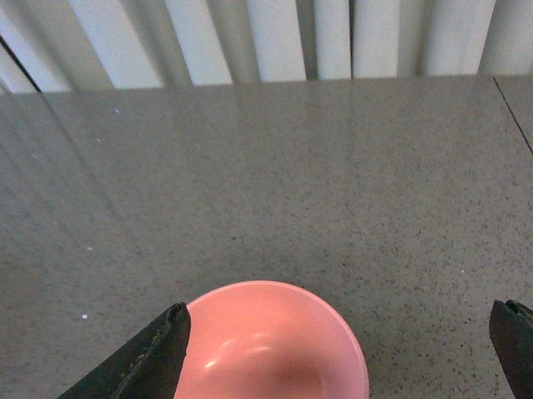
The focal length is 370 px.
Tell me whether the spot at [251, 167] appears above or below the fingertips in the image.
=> above
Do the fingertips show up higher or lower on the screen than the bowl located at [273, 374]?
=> higher
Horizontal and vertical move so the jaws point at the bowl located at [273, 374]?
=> 26 mm left, then 158 mm down
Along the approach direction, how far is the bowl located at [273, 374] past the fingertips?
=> 104 mm
